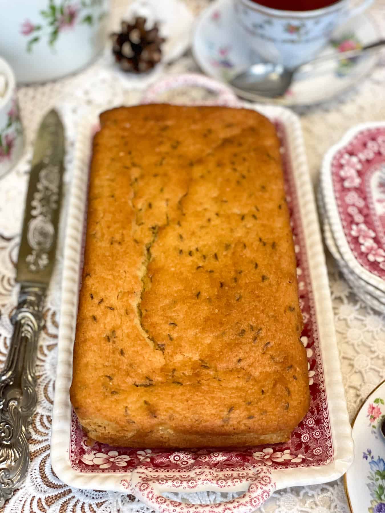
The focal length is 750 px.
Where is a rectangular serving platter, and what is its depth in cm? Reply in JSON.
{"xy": [214, 465], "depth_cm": 41.7}
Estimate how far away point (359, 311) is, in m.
0.498
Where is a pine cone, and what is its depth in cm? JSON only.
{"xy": [137, 46], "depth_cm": 62.1}
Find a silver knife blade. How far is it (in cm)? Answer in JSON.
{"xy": [42, 204], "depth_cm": 53.7}
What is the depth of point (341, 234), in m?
0.499
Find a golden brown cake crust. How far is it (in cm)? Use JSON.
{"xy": [189, 284], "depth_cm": 44.8}
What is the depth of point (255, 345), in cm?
43.1
